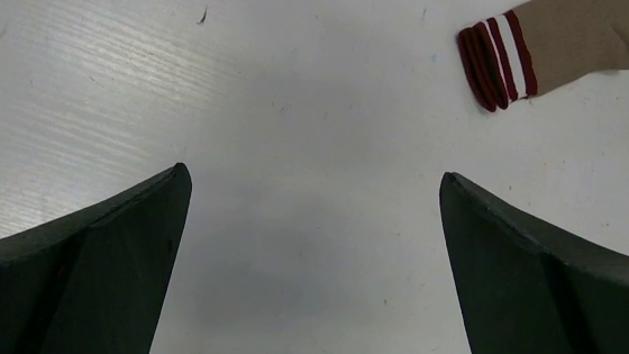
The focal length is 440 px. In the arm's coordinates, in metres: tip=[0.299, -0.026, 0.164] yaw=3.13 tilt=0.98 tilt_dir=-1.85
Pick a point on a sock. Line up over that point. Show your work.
Sock: pixel (579, 29)
Spot straight below the gripper: (238, 164)
Gap right in the picture ≈ 0.293 m
Gap up in the picture ≈ 0.117 m
Picture right, in the arm's axes = (cos(yaw), sin(yaw)) = (cos(3.13), sin(3.13)) = (-1.000, 0.012)
Picture up, in the arm's axes = (-sin(yaw), cos(yaw)) = (-0.012, -1.000)
Move = gap right × picture right + gap up × picture up = 0.293 × (-1.000, 0.012) + 0.117 × (-0.012, -1.000) = (-0.294, -0.113) m
Goal = tip + move = (0.299, -0.026) + (-0.294, -0.113) = (0.005, -0.139) m
Length of the move = √((-0.294)² + (-0.113)²) = 0.315 m
Lined up already (within 0.02 m)? 0.315 ≥ 0.02, so no
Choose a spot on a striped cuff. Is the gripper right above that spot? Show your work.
Striped cuff: pixel (492, 46)
Spot straight below the gripper: (238, 164)
Gap right in the picture ≈ 0.190 m
Gap up in the picture ≈ 0.091 m
Picture right, in the arm's axes = (cos(yaw), sin(yaw)) = (cos(3.13), sin(3.13)) = (-1.000, 0.012)
Picture up, in the arm's axes = (-sin(yaw), cos(yaw)) = (-0.012, -1.000)
Move = gap right × picture right + gap up × picture up = 0.190 × (-1.000, 0.012) + 0.091 × (-0.012, -1.000) = (-0.191, -0.089) m
Goal = tip + move = (0.299, -0.026) + (-0.191, -0.089) = (0.108, -0.115) m
Length of the move = √((-0.191)² + (-0.089)²) = 0.211 m
Lined up (within 0.02 m)? 0.211 ≥ 0.02, so no
